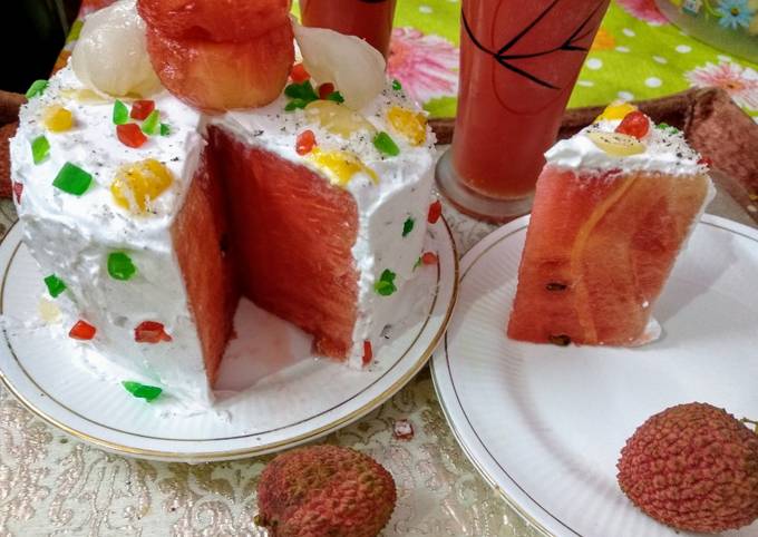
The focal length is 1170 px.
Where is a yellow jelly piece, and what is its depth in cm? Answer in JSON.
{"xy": [340, 165], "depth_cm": 39.2}
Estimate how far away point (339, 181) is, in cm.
39.1
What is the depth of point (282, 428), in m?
0.406
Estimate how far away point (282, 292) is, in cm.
45.3
